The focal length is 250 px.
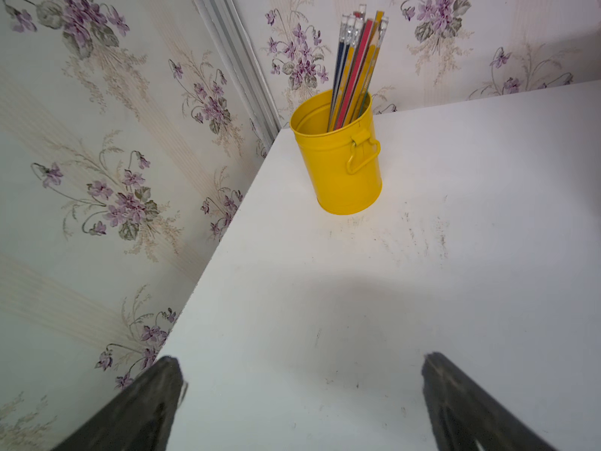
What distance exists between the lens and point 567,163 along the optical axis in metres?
0.264

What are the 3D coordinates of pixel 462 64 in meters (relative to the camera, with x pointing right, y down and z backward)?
(0.250, -0.232, -0.384)

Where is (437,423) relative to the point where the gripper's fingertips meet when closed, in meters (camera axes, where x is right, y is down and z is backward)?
(0.045, 0.013, 0.010)

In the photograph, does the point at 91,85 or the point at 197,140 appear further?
the point at 197,140

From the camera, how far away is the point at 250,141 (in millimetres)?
526

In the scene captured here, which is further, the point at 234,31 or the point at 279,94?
the point at 279,94

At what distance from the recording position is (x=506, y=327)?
0.652 feet

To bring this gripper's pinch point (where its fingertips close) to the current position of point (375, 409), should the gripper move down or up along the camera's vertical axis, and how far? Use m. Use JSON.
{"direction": "down", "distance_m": 0.084}

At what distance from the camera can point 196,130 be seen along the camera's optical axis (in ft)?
1.348

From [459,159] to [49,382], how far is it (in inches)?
20.21

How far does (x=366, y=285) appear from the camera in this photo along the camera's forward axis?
26.1cm

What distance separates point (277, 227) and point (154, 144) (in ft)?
0.653

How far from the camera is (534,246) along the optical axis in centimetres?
22.6

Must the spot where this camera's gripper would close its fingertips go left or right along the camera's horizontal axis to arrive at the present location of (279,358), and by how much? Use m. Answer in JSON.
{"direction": "left", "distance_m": 0.021}

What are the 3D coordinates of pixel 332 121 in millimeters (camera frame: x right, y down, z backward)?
(36, -110, -284)

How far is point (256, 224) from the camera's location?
1.248 ft

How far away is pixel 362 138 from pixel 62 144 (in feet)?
1.016

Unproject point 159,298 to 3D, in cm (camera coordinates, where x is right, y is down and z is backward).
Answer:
(-19.9, 9.7, -36.1)

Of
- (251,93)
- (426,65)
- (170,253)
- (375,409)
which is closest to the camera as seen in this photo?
(375,409)

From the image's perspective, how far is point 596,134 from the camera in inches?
10.71

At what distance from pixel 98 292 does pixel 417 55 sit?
1.773 ft

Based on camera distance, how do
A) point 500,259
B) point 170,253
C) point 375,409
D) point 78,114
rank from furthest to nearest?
point 170,253 > point 78,114 > point 500,259 > point 375,409

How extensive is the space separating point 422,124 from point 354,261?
24.9 cm

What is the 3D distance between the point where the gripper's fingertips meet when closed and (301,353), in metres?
0.161

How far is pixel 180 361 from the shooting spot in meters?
0.284

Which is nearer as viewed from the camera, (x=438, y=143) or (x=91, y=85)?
(x=91, y=85)

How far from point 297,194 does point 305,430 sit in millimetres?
270
